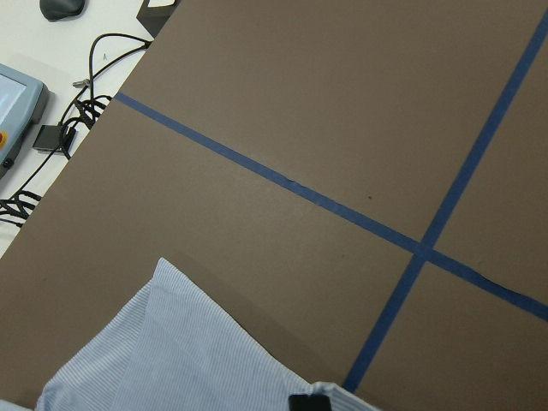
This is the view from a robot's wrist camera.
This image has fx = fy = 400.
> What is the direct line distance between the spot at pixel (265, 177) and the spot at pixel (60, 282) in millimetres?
approx. 245 millimetres
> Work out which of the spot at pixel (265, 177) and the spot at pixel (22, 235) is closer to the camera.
the spot at pixel (265, 177)
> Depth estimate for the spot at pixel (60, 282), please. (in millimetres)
approx. 417 millimetres
